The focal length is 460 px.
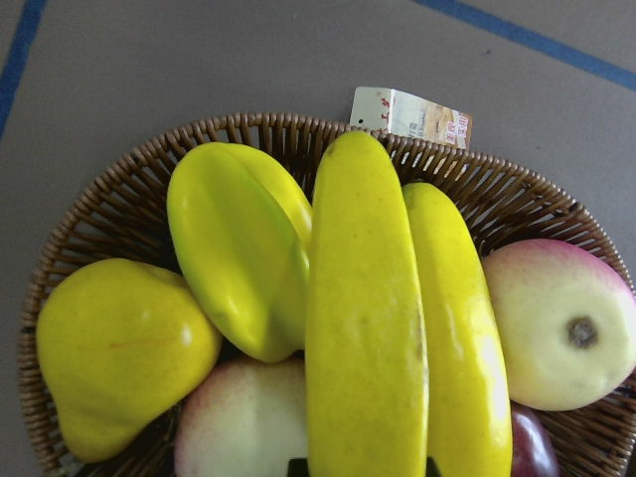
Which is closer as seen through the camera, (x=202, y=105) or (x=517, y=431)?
(x=517, y=431)

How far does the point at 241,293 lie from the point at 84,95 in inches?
5.80

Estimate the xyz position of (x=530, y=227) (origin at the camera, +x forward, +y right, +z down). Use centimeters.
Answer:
(25.3, 11.6, -0.5)

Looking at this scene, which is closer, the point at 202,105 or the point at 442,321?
the point at 442,321

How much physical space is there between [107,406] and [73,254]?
0.255 ft

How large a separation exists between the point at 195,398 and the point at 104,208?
0.326 feet

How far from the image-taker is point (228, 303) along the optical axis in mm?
189

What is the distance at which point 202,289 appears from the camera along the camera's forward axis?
0.611 feet

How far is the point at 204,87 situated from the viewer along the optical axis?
25.4 centimetres

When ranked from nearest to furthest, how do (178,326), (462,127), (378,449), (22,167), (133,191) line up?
(378,449) < (178,326) < (133,191) < (22,167) < (462,127)

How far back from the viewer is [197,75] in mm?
253

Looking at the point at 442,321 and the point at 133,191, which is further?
the point at 133,191

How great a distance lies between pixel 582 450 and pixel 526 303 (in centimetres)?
12.1

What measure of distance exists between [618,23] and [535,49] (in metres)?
0.060

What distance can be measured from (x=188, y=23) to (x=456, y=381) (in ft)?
0.740

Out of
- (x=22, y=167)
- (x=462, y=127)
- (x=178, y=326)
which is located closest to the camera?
(x=178, y=326)

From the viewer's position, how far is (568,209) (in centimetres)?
23.8

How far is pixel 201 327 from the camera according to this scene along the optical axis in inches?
7.39

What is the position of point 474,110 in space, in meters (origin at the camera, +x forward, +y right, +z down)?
(0.275, 0.093, -0.076)

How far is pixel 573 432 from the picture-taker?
0.853 ft

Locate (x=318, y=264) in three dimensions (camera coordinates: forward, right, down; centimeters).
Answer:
(12.7, 0.0, 0.8)

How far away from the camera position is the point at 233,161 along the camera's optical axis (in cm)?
18.8

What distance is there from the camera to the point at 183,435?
0.196 m
